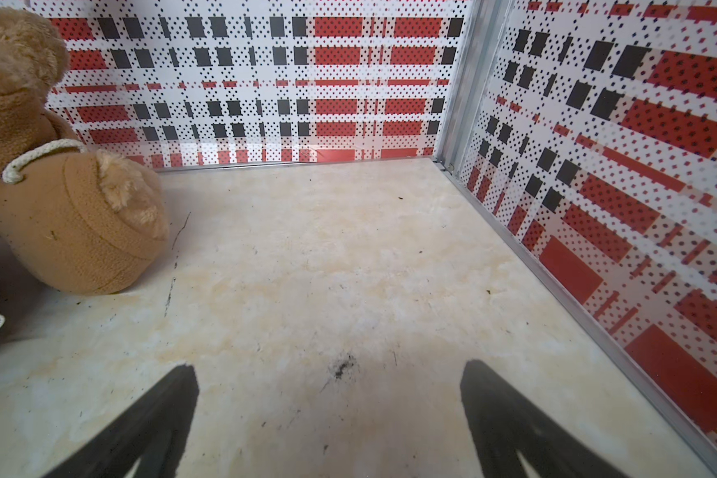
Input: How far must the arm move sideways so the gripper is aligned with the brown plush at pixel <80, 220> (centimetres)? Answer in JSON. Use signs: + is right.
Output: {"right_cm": -18.0}
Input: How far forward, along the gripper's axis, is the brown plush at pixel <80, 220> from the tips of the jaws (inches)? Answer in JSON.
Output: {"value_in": 4.7}
